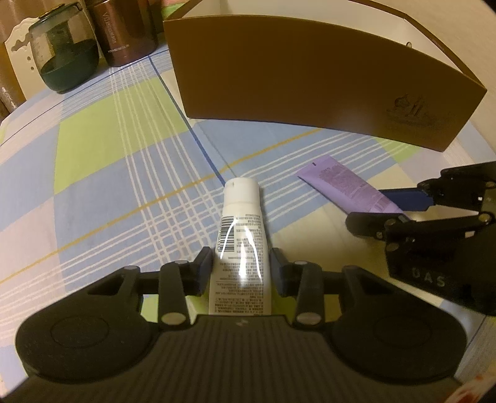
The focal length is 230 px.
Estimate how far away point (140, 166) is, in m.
0.213
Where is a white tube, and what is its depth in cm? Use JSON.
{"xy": [240, 279], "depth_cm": 13.6}
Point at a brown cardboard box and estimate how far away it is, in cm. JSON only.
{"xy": [357, 66], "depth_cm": 15.7}
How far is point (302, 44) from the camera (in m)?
0.150
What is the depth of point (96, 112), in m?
0.263
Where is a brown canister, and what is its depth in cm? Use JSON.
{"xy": [124, 30], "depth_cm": 27.7}
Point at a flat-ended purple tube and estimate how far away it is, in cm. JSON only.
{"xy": [331, 178], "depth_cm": 18.3}
